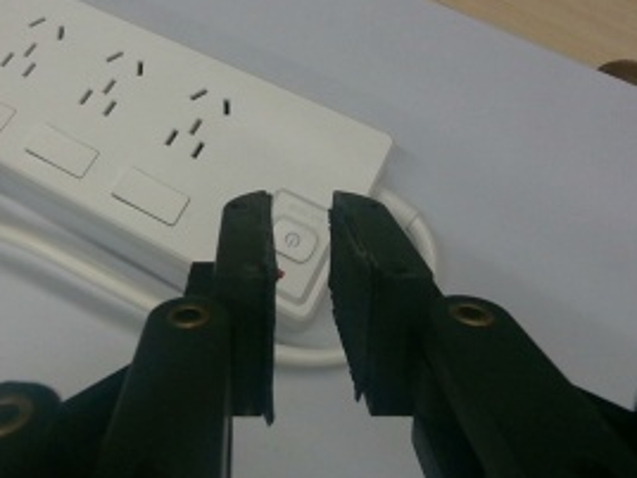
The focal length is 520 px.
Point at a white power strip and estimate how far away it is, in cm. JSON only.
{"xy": [72, 103], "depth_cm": 22.2}
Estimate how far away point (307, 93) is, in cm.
24.7
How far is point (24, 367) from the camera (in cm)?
20.5
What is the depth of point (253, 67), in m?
0.254
